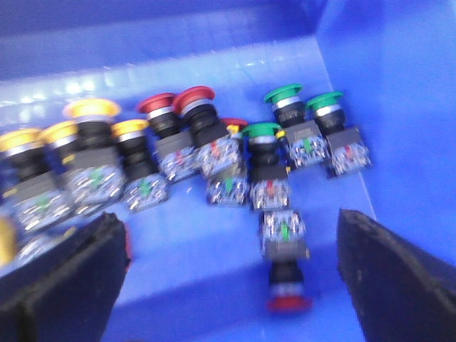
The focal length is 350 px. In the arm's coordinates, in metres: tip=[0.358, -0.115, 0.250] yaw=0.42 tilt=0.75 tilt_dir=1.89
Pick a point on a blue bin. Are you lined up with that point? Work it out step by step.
Blue bin: pixel (195, 286)
Going straight down, the gripper lands at: (196, 284)
Gap right in the image: about 0.000 m
Gap up in the image: about -0.003 m
Image right, in the arm's axes = (cos(yaw), sin(yaw)) = (cos(0.42), sin(0.42)) = (0.913, 0.408)
Image up, in the arm's axes = (-sin(yaw), cos(yaw)) = (-0.408, 0.913)
Move = gap right * image right + gap up * image up = 0.000 * (0.913, 0.408) + (-0.003) * (-0.408, 0.913) = (0.001, -0.003) m
Target = tip + move = (0.358, -0.115) + (0.001, -0.003) = (0.359, -0.118) m
Distance to move = sqrt(0.001^2 + (-0.003)^2) = 0.003 m
Lined up (within 0.02 m)? 0.003 < 0.02, so yes
